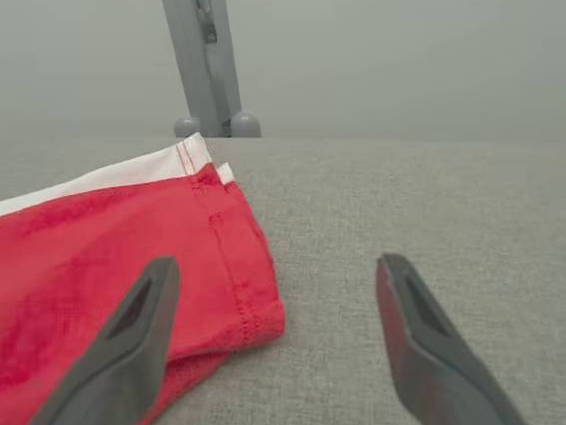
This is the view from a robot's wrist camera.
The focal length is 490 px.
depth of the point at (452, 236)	249 mm
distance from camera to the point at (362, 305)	214 mm
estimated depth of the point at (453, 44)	544 mm
